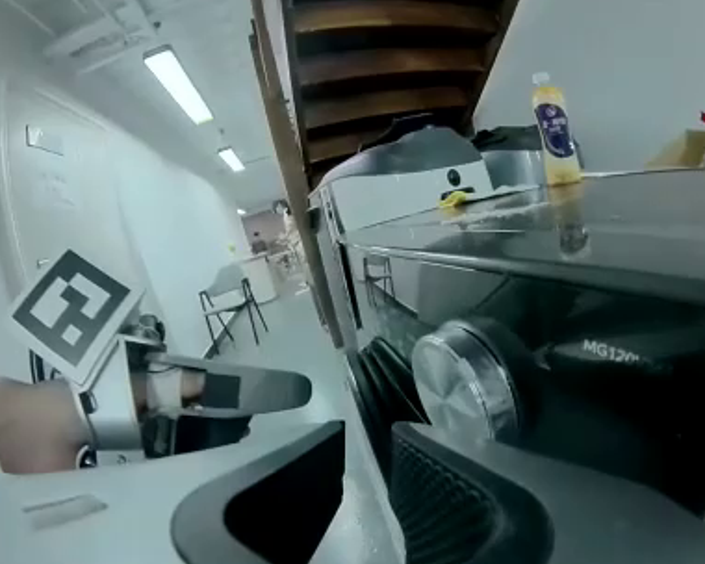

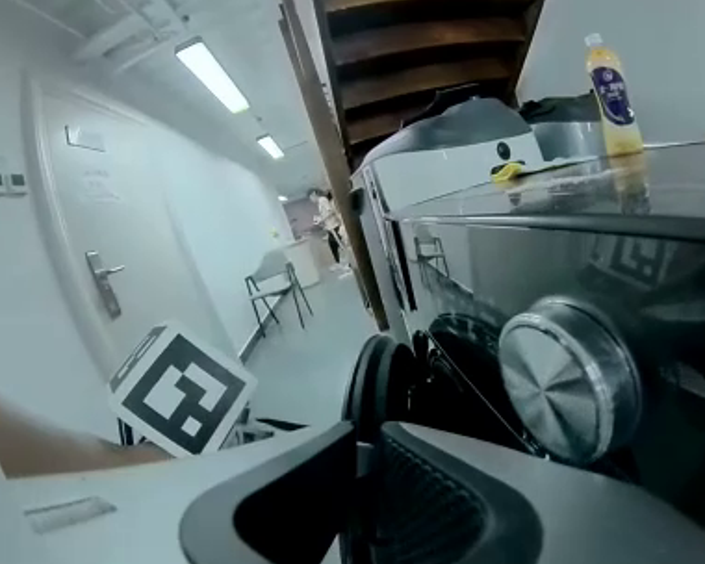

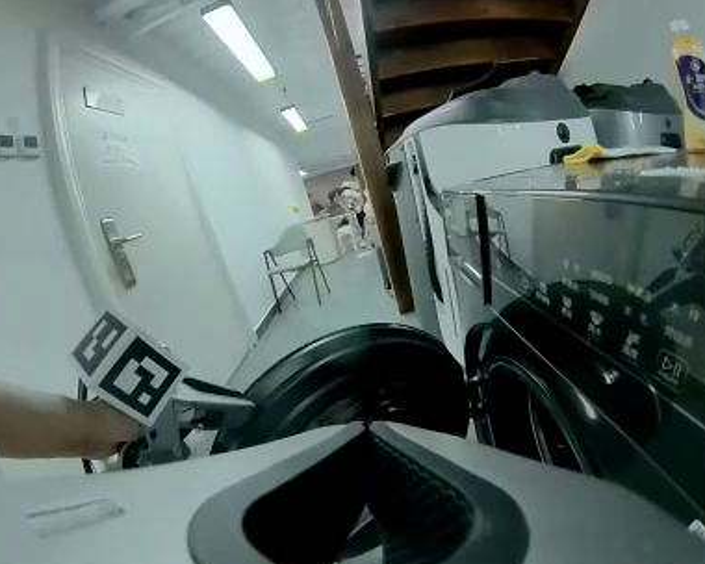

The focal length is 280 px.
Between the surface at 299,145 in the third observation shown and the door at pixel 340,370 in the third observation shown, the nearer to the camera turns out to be the door at pixel 340,370 in the third observation shown.
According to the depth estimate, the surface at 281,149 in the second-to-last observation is 398.0 cm from the camera.
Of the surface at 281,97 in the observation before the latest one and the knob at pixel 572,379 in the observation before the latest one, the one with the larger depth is the surface at 281,97 in the observation before the latest one.
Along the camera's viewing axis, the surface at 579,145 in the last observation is 54.3 cm out.
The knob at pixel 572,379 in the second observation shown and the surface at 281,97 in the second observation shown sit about 363.4 cm from each other.
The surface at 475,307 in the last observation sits 36.6 cm from the camera.
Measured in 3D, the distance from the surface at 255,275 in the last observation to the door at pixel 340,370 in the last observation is 239.1 cm.
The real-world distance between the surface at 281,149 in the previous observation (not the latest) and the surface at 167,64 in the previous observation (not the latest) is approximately 228.4 cm.
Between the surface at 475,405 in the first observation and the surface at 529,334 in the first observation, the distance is 3.3 cm.
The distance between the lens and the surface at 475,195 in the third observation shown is 26.9 cm.
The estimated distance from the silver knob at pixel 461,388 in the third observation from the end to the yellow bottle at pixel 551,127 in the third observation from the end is 53.1 cm.
